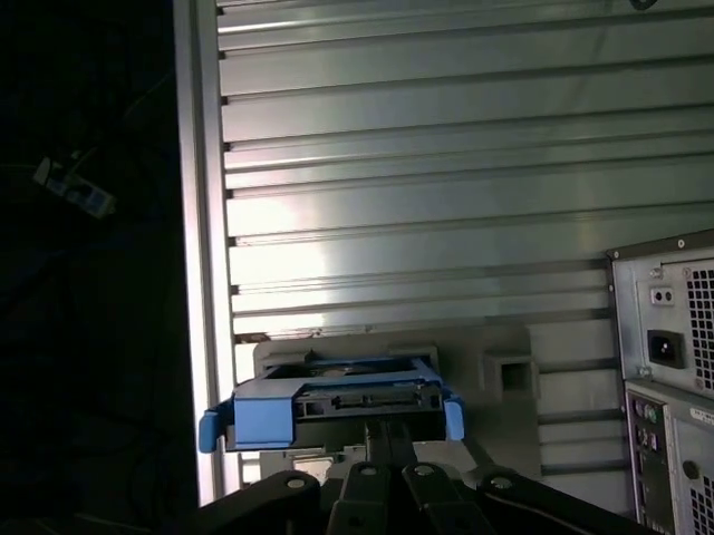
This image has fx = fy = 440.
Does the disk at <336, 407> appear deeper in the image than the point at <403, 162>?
no
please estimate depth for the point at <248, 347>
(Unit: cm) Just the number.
35
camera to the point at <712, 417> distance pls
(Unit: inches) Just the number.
10
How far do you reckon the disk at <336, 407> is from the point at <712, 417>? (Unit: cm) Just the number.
22
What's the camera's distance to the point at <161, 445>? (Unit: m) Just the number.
1.17
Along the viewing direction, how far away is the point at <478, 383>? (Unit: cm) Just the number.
34
